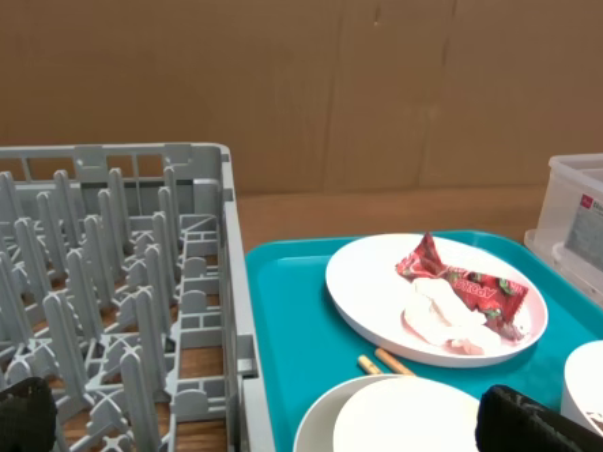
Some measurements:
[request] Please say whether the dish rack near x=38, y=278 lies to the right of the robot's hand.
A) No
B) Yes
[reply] A
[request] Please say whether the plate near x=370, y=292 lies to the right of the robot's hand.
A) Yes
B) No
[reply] A
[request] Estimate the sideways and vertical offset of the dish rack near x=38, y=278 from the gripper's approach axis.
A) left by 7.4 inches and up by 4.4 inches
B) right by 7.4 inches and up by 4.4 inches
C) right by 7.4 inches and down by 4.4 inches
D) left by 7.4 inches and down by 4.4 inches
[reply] D
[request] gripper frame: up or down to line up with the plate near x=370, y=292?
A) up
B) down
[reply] B
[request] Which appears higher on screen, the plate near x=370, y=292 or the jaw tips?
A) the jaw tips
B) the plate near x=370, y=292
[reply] B
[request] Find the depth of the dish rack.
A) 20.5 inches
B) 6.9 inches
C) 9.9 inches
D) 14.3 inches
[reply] D
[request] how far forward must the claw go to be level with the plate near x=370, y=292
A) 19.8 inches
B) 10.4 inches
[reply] B
